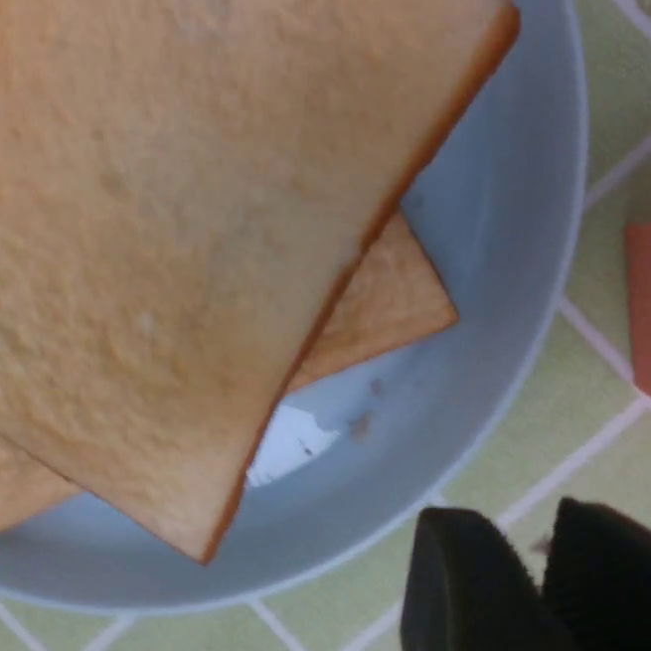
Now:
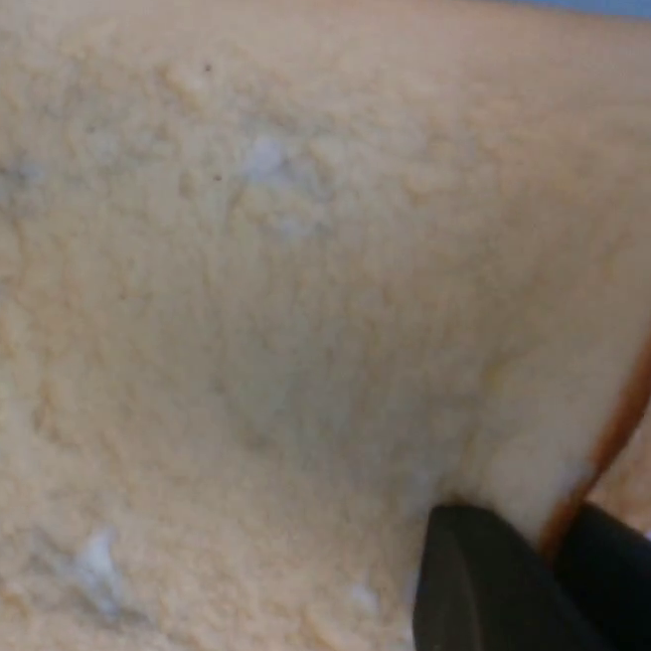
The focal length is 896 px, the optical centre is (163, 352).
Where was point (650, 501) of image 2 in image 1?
[374, 332]
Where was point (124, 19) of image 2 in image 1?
out of view
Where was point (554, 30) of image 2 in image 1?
out of view
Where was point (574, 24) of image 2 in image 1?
out of view
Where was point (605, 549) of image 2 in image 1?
on the gripper
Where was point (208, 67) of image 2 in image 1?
out of view
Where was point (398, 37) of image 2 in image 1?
out of view
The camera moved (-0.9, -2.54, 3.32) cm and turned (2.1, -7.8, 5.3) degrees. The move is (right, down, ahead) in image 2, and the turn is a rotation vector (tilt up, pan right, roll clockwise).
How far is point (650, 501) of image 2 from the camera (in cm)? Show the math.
In image 1: (374, 332)
Lens distortion: small
With the camera's turn undone = (374, 332) rotated by (-2.1, 7.8, -5.3) degrees = (506, 339)
Shift in y = 339 - 501 = -162 px
Pixels from centre = 339 - 352 = -13 px
Depth = (focal length * move down - pixels from centre * move ahead) / shift = (896 * (-2.54) - (-13) * 3.32) / (-162) = (-2275.84 - (-43.16)) / (-162) = -2232.68 / (-162) = 13.8 cm
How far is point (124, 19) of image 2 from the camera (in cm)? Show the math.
In image 1: out of view, so can't triangulate
Estimated depth ~ 11.7 cm
